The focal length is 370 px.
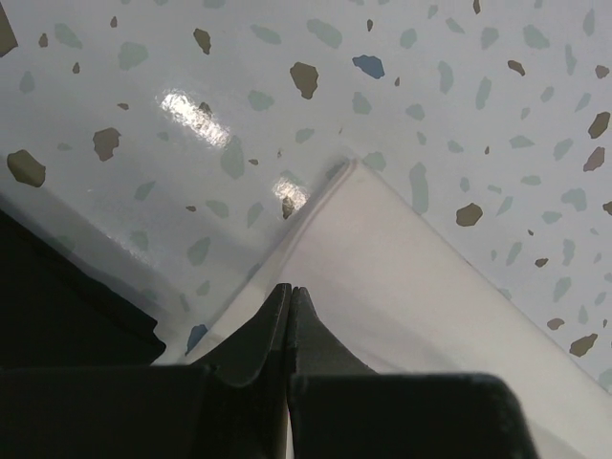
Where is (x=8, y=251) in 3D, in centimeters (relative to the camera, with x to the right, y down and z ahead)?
(-12.6, 0.8, 15.3)

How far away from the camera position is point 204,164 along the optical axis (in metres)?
0.199

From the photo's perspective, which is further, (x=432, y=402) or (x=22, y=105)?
(x=22, y=105)

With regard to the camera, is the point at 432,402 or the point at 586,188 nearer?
the point at 432,402

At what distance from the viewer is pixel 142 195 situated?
19.4cm

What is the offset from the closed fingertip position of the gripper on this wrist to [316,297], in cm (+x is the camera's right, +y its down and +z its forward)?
(1.1, 1.4, 7.1)

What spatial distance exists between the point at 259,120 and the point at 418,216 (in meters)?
0.109

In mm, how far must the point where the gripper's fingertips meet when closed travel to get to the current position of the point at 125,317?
80

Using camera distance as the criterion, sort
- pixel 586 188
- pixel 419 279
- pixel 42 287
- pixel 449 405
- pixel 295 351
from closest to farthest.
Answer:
pixel 449 405 → pixel 295 351 → pixel 42 287 → pixel 419 279 → pixel 586 188

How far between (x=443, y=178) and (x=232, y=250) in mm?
133

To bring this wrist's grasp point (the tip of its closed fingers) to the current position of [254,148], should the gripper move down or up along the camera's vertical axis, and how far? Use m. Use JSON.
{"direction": "up", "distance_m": 0.070}

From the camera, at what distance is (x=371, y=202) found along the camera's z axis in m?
0.219

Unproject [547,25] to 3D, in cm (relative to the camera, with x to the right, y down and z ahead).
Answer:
(14.7, -12.9, 23.0)

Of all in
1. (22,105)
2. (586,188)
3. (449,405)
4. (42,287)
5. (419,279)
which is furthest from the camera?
(586,188)

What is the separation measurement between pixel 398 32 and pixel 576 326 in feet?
0.773

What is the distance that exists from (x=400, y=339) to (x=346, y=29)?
18.7cm

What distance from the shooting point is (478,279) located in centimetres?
24.3

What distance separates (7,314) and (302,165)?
15.3 centimetres

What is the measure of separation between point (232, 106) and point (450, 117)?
0.423ft

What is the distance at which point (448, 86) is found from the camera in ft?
0.727

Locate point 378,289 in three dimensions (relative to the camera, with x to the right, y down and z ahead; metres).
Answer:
(0.040, 0.034, 0.226)

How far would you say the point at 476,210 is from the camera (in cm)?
23.6

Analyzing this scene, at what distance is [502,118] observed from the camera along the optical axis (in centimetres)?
23.2

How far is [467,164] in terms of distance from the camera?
0.757 feet

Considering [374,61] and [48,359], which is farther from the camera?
[374,61]

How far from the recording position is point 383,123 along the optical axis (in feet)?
0.709

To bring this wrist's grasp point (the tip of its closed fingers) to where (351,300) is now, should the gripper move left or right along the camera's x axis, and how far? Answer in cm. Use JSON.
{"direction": "right", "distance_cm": 3.2}
